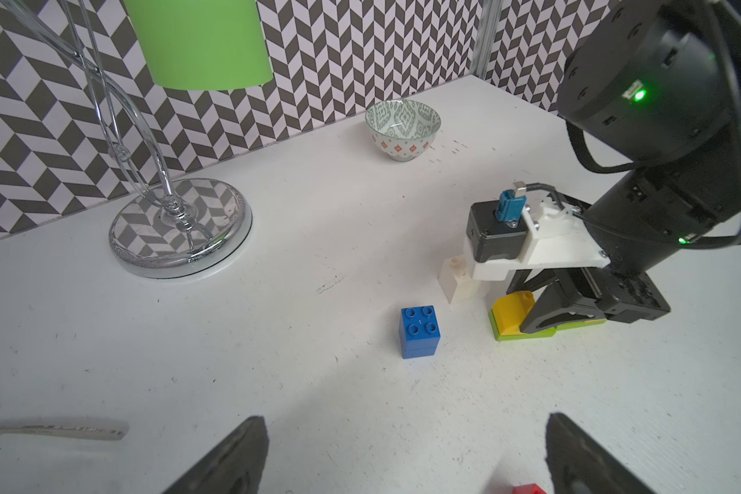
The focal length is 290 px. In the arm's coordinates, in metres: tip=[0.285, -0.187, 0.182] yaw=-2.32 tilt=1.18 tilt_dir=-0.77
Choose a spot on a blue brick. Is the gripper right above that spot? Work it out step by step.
Blue brick: at (419, 334)
Spot straight below the gripper: (379, 476)
Error right in the image ≈ 0.035 m
Error up in the image ≈ 0.094 m
Image right, in the arm's axes = (cos(yaw), sin(yaw)) = (cos(-2.32), sin(-2.32)) = (-0.681, -0.732)
Image up, in the arm's axes = (-sin(yaw), cos(yaw)) = (0.732, -0.681)
Move = error right × image right + error up × image up = 0.035 × (-0.681, -0.732) + 0.094 × (0.732, -0.681) = (0.045, -0.090) m
New position = tip + move = (0.285, -0.187) + (0.045, -0.090) = (0.330, -0.277) m
Distance to move = √(0.045² + (-0.090)²) = 0.101 m
Lined up (within 0.02 m)? 0.101 ≥ 0.02, so no
